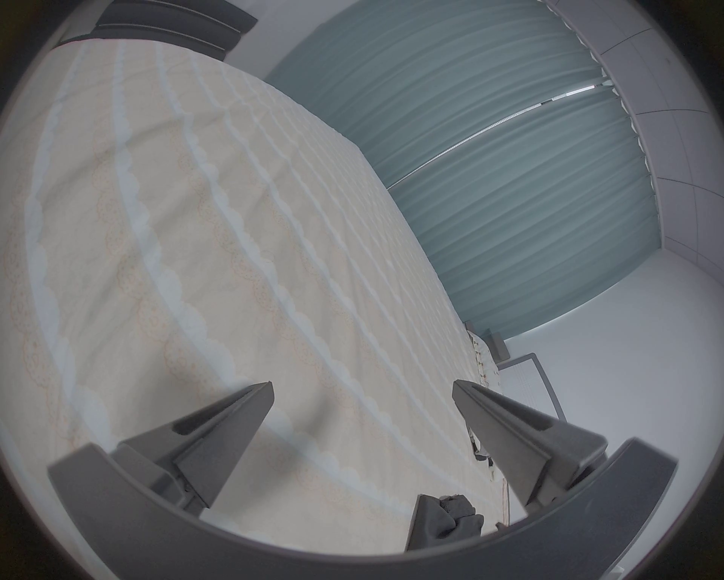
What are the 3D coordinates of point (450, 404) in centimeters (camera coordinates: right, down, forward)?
(20.9, 26.9, 39.7)

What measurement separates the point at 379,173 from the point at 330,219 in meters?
1.294

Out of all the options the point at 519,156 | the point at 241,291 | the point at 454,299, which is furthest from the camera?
the point at 454,299

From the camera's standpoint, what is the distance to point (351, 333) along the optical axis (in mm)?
220

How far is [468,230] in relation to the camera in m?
1.329

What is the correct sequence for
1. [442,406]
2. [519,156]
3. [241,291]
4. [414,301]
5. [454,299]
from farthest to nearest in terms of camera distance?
[454,299]
[519,156]
[414,301]
[442,406]
[241,291]

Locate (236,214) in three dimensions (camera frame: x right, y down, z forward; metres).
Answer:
(-0.113, -0.069, 0.153)

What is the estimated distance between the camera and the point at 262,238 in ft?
0.556

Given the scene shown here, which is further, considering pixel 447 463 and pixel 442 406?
pixel 442 406

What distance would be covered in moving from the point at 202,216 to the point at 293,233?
0.101 m

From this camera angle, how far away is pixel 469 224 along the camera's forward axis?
1.310 meters

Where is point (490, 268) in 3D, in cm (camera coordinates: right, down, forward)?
(103.8, -17.9, 139.5)

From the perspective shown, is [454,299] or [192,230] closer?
[192,230]

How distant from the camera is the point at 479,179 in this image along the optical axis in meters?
1.142

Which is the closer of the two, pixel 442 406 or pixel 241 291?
pixel 241 291

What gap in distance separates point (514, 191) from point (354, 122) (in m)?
1.285

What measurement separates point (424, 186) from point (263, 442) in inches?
61.06

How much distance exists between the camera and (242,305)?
12.9 cm

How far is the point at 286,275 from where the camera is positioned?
0.177m

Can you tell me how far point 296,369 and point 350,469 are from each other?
0.100 metres

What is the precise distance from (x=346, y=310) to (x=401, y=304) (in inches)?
7.47

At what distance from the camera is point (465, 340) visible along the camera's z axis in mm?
1036

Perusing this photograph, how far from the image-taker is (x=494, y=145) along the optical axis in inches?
39.26
